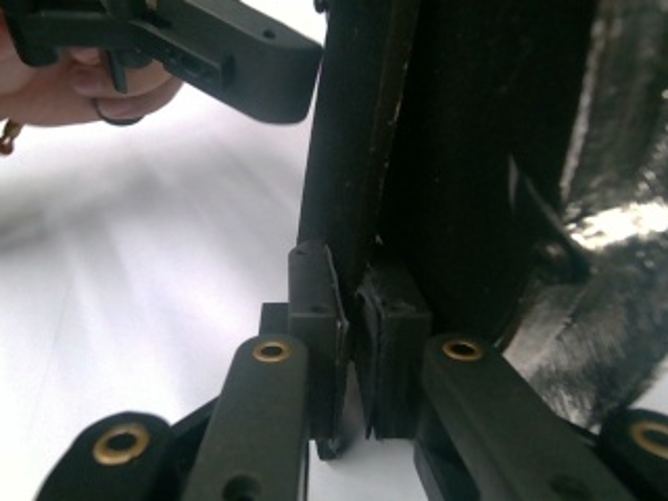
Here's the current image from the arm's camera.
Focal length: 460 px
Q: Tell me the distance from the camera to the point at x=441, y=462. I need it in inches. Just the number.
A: 2.8
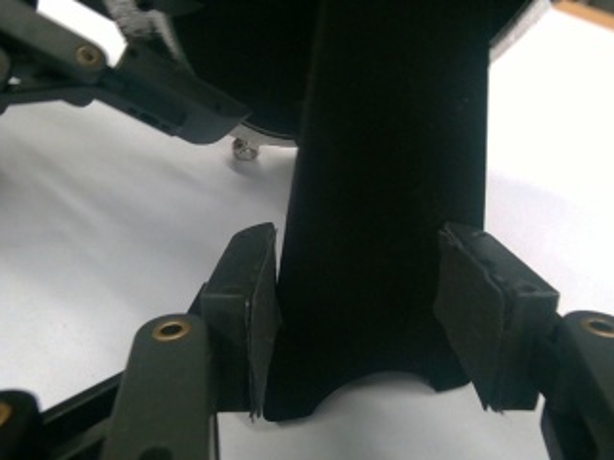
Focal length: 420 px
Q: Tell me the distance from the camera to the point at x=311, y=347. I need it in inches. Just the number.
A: 4.2
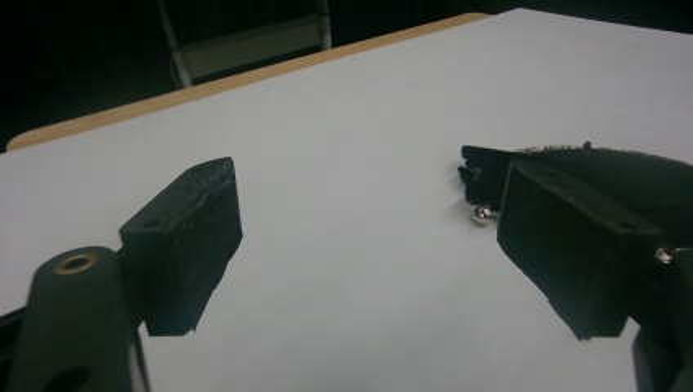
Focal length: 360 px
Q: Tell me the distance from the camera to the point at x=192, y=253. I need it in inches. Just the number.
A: 3.0
